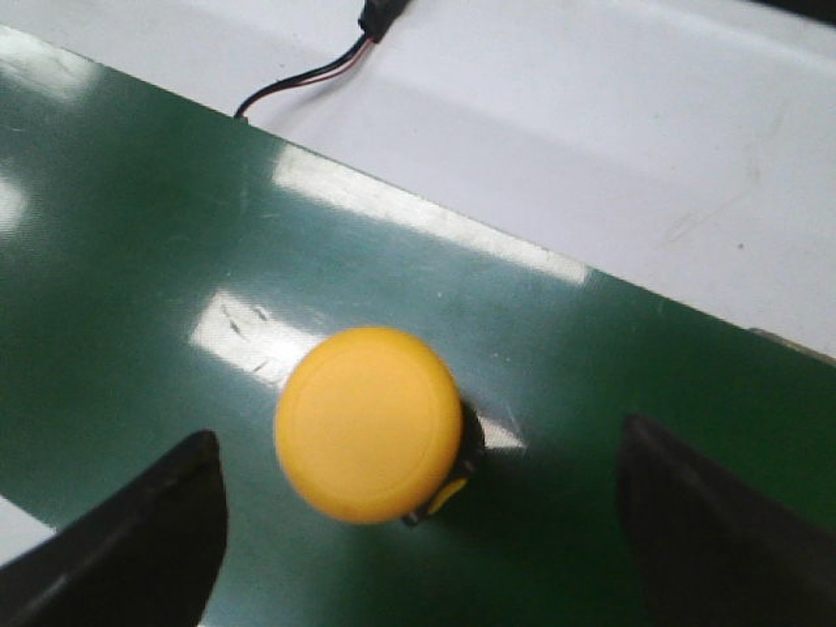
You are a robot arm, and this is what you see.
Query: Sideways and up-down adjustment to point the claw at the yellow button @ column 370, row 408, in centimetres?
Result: Left 1.2 cm / up 0.6 cm
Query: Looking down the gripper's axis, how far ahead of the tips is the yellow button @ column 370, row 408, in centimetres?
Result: ~1.3 cm
